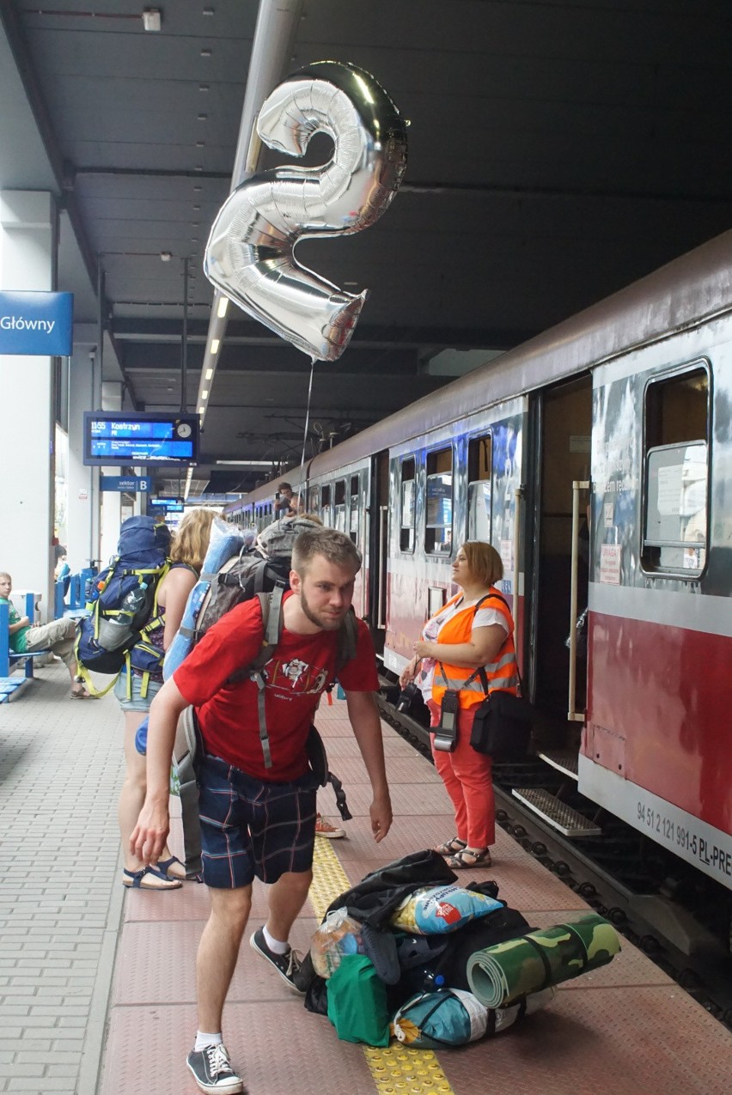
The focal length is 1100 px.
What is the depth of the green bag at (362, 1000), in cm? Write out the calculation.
Opposite edges: (356, 954), (359, 1044)
Real size: about 30.9 cm
Apparent size = sqrt((359 - 356)^2 + (1044 - 954)^2) = 90 px
Distance from the camera = focal length * real size / apparent size = 1100 * 30.9 / 90 = 377.7 cm
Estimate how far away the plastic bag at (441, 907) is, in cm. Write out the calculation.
Opposite edges: (394, 914), (503, 905)
Real size: about 39.2 cm
Apparent size = sqrt((503 - 394)^2 + (914 - 905)^2) = 109 px
Distance from the camera = focal length * real size / apparent size = 1100 * 39.2 / 109 = 395.6 cm
